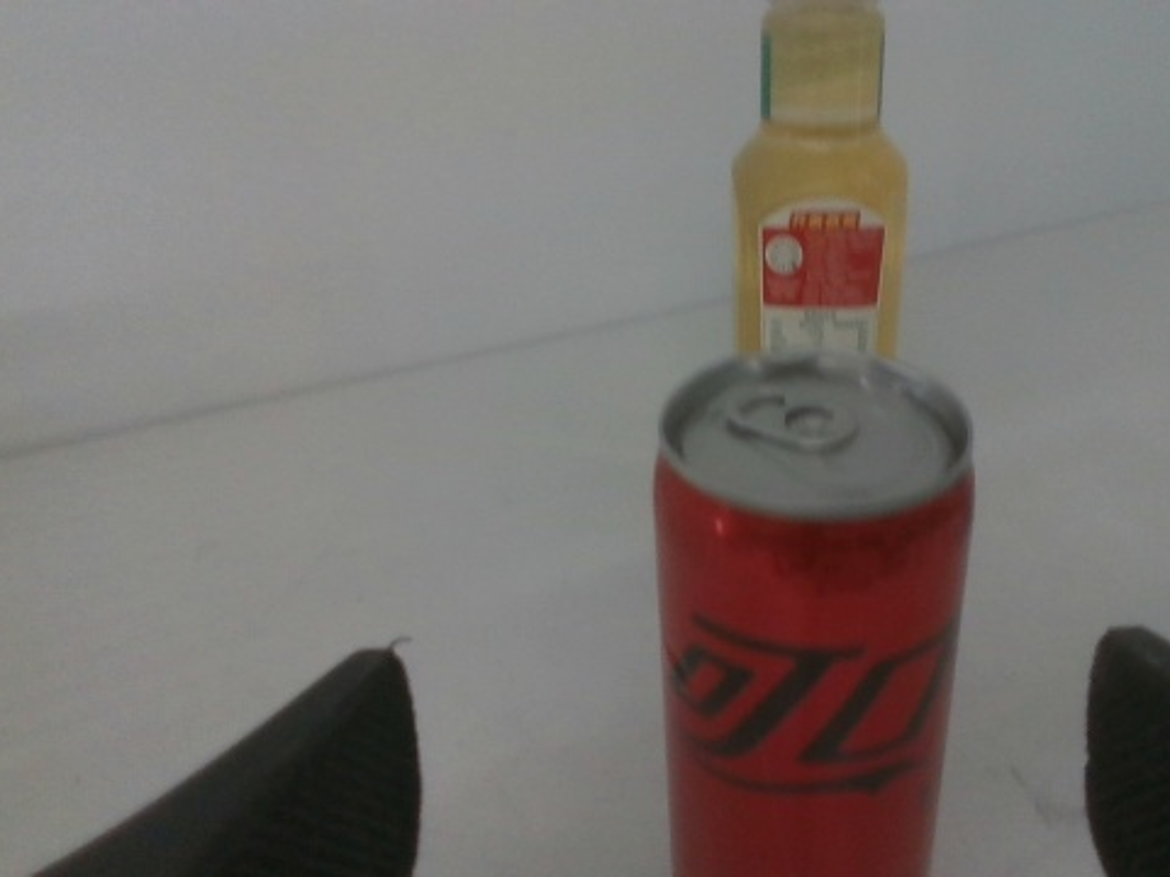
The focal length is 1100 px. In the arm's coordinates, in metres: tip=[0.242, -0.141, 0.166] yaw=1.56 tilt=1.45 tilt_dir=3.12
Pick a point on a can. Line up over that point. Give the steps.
Can: at (810, 656)
Where the gripper would land: below the image
Error right in the image ≈ 0.012 m
Error up in the image ≈ 0.043 m
Image right, in the arm's axes = (cos(yaw), sin(yaw)) = (cos(1.56), sin(1.56)) = (0.011, 1.000)
Image up, in the arm's axes = (-sin(yaw), cos(yaw)) = (-1.000, 0.011)
Move = error right · image right + error up · image up = 0.012 · (0.011, 1.000) + 0.043 · (-1.000, 0.011) = (-0.043, 0.012) m
Target = tip + move = (0.242, -0.141) + (-0.043, 0.012) = (0.199, -0.129) m
Distance to move = √((-0.043)² + 0.012²) = 0.045 m
Lined up to begin with (within 0.02 m)? 0.045 ≥ 0.02, so no
